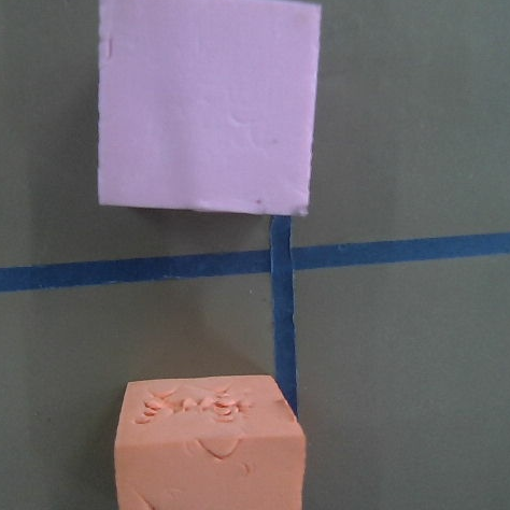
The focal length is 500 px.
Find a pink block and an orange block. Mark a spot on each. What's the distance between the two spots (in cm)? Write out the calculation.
Pink block: pixel (207, 100), depth ≈ 14.5 cm
Orange block: pixel (209, 450), depth ≈ 15.8 cm
Offset in the image plane ≈ 10.6 cm
Depth offset = 15.8 - 14.5 = 1.3 cm
Straight-line distance = √(offset in the image plane² + depth offset²) = √(10.6² + 1.3²) = 10.7 cm
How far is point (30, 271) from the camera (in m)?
0.201
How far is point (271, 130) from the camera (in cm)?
14.8
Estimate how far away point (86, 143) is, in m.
0.198
